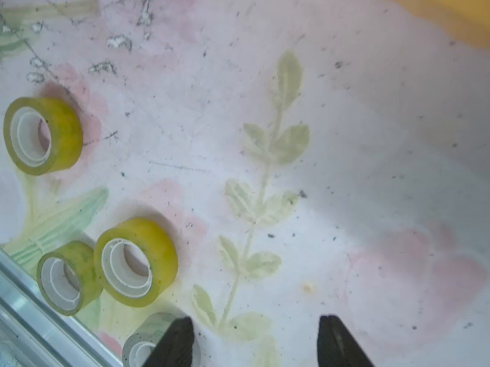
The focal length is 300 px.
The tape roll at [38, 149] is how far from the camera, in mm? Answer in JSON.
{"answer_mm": 200}

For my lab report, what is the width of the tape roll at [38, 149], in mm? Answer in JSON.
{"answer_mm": 50}

